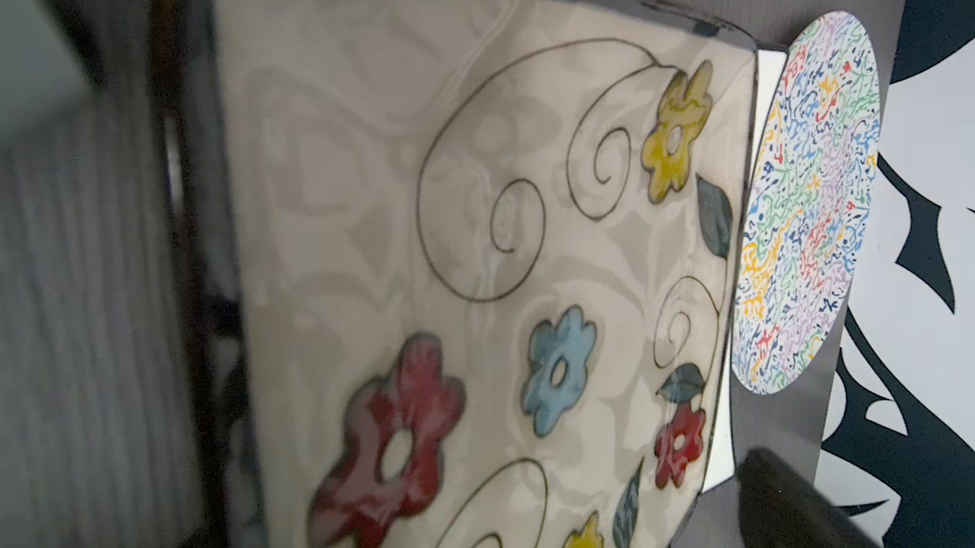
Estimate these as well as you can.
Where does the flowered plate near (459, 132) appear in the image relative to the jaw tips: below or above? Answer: Above
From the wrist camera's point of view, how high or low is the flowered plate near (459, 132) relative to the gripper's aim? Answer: 5.2 cm up
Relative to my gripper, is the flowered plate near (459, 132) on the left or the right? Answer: Left
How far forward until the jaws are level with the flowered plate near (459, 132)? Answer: Approximately 4.8 cm
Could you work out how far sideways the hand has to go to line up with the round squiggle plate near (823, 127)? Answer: 22.1 cm to the right
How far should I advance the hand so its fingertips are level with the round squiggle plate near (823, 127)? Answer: Approximately 26.6 cm
